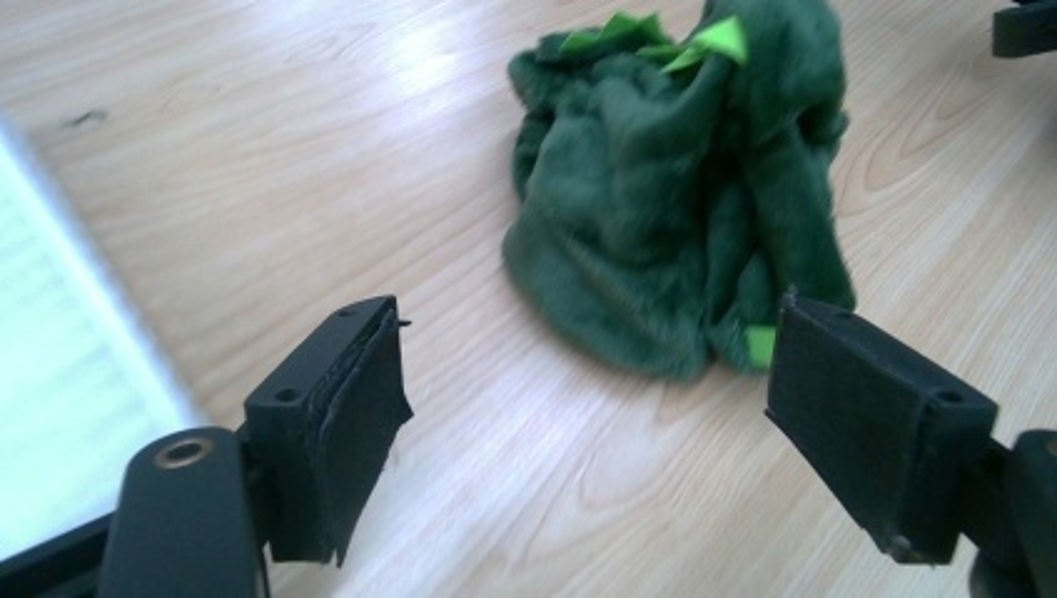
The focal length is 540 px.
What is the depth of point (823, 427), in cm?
8.6
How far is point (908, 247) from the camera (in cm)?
26.1
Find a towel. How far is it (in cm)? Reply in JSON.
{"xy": [679, 198], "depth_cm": 18.1}
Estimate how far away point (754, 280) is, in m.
0.187
